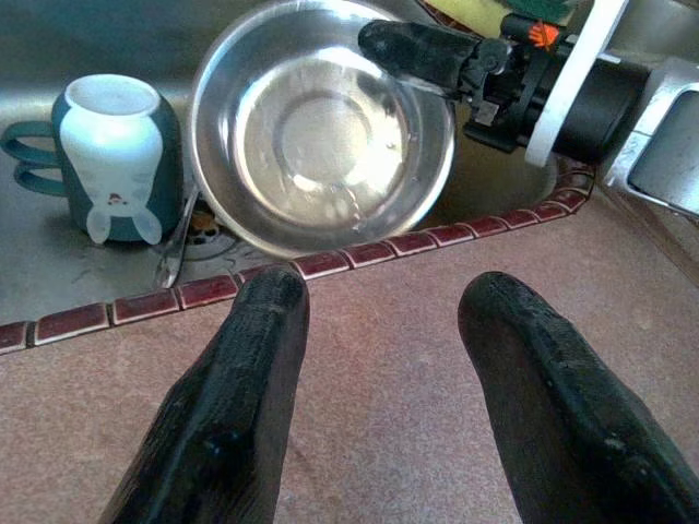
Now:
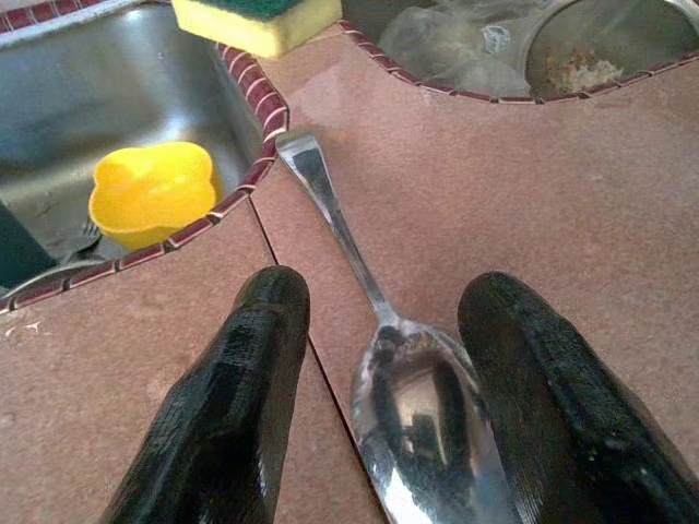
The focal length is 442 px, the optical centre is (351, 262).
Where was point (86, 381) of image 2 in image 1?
[597, 311]
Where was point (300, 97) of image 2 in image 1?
hidden
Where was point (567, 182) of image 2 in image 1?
out of view
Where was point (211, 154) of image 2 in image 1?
hidden
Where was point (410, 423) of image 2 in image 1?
out of view
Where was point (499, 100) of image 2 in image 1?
out of view
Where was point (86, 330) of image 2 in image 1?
[564, 268]
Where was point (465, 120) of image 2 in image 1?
out of view
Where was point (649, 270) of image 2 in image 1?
out of view
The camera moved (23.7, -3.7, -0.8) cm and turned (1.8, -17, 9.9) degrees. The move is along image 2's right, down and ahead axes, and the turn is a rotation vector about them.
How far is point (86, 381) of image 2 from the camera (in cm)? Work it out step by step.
Match in image 1: (597, 311)
Lens distortion: small
With the camera's turn undone = (597, 311) rotated by (-1.8, 17, -9.9) degrees = (819, 272)
Parallax in x = 819 - 86 = 733 px
Pixels from centre = 819 - 351 = 468 px
Depth = (focal length × move right - pixels from centre × move ahead) / parallax = (442 × 23.7 - 468 × (-0.8)) / 733 = (10475.4 - (-374.4)) / 733 = 10849.8 / 733 = 14.8 cm
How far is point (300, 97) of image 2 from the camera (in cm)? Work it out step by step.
Match in image 1: hidden, so can't triangulate
Depth by eye ≈ 24.5 cm
